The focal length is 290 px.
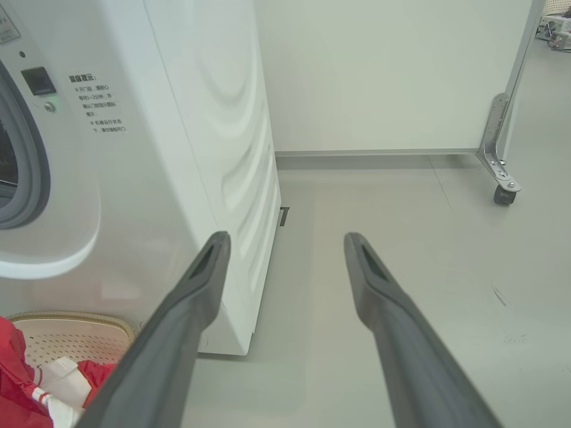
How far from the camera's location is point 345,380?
481mm

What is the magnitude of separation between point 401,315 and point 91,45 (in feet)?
0.868

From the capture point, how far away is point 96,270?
0.375 m

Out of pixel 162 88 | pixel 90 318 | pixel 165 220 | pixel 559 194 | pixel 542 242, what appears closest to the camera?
pixel 162 88

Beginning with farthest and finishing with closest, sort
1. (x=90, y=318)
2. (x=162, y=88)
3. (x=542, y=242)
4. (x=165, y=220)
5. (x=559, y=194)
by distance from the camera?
(x=559, y=194) > (x=542, y=242) > (x=90, y=318) > (x=165, y=220) > (x=162, y=88)

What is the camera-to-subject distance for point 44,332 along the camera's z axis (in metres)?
0.469

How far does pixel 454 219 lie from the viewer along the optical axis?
0.780m

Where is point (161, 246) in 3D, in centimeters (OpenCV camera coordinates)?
(-14.6, 3.8, 33.2)

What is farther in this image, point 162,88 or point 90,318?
point 90,318

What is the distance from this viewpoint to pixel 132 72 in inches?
8.87

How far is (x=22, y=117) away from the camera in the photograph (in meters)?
0.269

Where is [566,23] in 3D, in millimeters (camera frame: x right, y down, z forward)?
(2151, -1461, 2241)

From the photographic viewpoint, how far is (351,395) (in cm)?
46.0

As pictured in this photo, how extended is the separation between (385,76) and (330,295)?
1.967 feet

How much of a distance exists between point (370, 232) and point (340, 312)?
261mm

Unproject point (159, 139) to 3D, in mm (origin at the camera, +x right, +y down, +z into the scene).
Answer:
(-113, -66, 258)

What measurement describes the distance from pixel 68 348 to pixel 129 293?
23.6 cm

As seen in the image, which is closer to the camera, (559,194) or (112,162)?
(112,162)

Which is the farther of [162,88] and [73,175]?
[73,175]

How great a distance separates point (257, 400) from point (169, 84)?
48.2cm

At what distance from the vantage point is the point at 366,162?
1.055 metres

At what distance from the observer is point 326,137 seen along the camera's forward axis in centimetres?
92.8

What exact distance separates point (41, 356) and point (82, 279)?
0.872ft
